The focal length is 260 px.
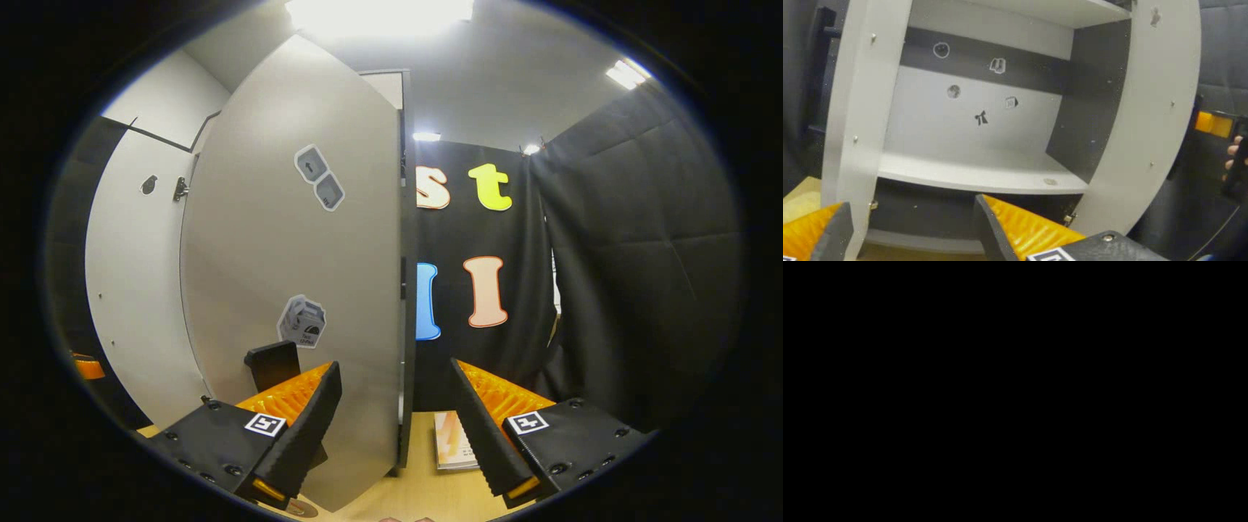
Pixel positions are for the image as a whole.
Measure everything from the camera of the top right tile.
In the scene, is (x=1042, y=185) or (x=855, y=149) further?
(x=1042, y=185)

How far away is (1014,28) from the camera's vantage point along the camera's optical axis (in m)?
0.701

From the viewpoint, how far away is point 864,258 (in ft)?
1.706

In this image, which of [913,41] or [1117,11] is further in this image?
[913,41]

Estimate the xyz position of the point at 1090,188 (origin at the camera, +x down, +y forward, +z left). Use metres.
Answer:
(0.154, 0.579, -0.184)

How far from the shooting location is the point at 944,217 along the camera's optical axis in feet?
2.196

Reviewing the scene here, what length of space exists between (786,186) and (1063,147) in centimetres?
103.6

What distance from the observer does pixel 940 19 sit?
63.3 cm

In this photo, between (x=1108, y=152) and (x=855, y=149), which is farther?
(x=1108, y=152)

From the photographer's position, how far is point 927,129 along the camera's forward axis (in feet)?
2.359

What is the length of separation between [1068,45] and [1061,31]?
52 millimetres

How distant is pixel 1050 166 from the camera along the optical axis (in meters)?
0.716

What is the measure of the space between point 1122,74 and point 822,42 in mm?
958

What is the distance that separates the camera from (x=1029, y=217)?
140 mm

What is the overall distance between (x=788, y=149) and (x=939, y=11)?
0.811 meters

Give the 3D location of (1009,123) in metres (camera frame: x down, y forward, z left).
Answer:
(-0.024, 0.781, 0.017)

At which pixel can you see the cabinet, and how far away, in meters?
(1001, 20), 0.684 meters

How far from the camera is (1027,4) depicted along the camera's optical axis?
585mm
